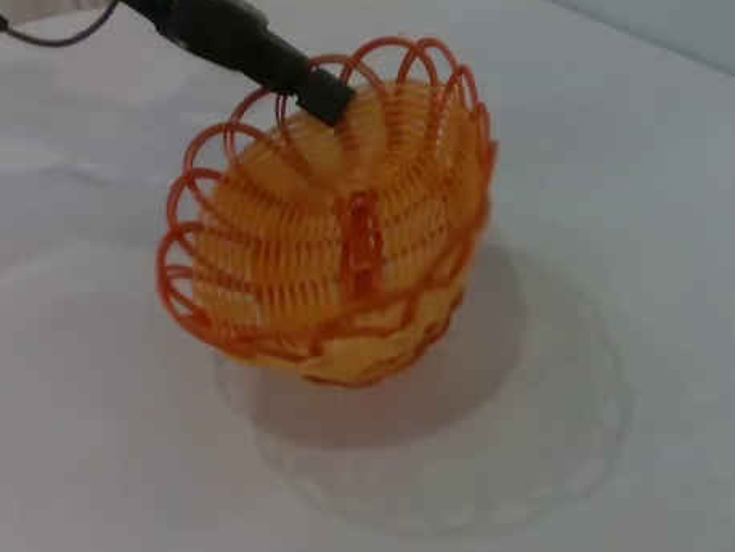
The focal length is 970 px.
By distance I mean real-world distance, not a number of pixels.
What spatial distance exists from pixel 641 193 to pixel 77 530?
0.28 meters

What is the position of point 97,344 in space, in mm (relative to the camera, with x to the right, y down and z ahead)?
(-105, 27, 385)

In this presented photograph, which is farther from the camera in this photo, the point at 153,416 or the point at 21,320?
the point at 21,320

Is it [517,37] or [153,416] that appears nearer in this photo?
[153,416]

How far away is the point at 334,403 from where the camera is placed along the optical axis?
0.34 meters

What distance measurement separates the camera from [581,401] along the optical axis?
0.33 metres

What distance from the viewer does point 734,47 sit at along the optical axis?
539 millimetres

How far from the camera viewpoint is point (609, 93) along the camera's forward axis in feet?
1.77

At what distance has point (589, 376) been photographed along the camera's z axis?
34.2 centimetres

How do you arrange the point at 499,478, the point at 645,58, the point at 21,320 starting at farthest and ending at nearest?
the point at 645,58 > the point at 21,320 > the point at 499,478

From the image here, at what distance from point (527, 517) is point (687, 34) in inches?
14.80

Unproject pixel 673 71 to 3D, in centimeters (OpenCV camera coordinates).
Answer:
(17.4, -11.6, 55.6)

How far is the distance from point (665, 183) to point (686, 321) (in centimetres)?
10.8

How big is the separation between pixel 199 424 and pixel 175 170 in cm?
20.0

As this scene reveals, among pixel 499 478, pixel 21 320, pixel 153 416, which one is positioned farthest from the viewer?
pixel 21 320

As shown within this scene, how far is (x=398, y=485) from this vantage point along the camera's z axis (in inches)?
12.08

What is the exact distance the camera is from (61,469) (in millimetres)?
328

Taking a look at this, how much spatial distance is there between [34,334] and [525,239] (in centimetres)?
20.7

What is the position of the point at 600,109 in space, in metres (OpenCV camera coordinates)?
(0.125, -0.089, 0.523)

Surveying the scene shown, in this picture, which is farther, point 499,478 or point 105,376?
point 105,376

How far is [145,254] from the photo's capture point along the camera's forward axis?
0.44 m

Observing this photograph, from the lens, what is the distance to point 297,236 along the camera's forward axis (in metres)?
0.39

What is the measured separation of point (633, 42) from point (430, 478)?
384mm
